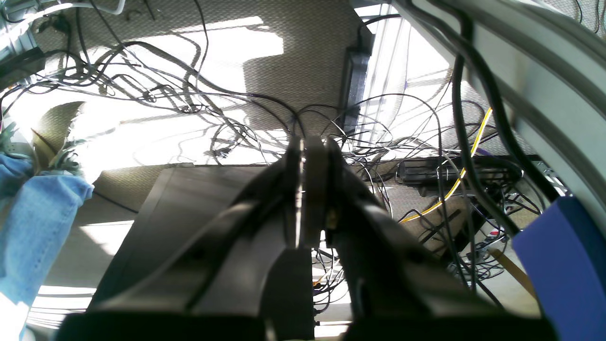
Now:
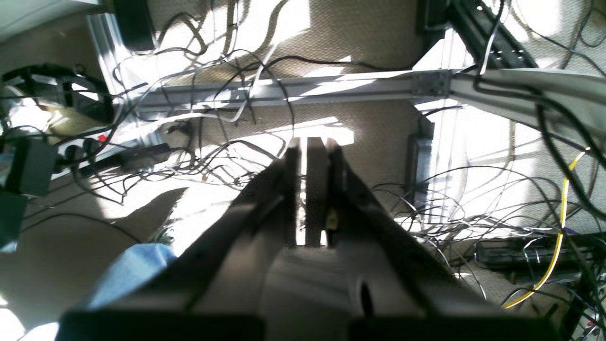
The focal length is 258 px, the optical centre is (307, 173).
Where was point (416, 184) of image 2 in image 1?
[347, 108]
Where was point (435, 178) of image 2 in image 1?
[368, 101]
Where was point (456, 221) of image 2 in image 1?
[384, 143]
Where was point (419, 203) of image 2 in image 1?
[349, 127]
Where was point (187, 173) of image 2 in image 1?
[77, 84]
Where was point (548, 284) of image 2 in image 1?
[452, 197]
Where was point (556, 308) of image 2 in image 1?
[459, 212]
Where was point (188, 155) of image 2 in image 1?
[72, 60]
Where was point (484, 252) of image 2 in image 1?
[404, 170]
